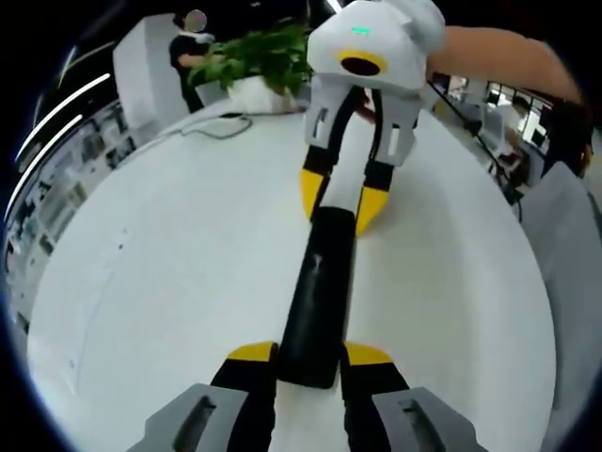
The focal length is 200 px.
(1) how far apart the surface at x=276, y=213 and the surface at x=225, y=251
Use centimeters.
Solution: ~7 cm
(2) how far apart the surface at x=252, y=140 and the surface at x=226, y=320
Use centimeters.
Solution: ~35 cm
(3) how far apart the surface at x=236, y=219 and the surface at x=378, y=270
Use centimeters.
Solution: ~15 cm
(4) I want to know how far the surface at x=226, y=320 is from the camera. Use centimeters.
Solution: ~14 cm
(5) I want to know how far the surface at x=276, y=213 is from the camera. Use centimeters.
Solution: ~21 cm
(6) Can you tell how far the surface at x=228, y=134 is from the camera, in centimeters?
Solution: ~40 cm
